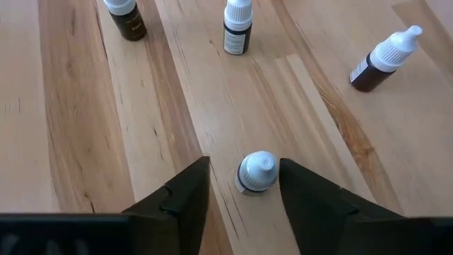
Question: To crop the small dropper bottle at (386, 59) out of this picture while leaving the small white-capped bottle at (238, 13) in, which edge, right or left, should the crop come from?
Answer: right

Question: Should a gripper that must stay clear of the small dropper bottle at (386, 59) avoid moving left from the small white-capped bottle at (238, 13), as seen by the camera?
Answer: no

